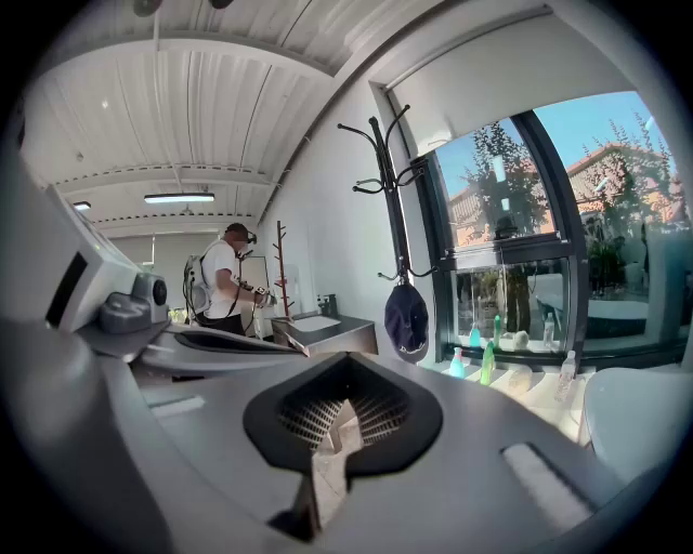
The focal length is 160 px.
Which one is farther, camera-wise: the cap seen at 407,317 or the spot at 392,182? The spot at 392,182
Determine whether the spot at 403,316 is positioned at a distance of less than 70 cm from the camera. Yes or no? Yes
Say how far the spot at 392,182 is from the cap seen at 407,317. 46.0 cm
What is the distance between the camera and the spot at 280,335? 104.7 cm
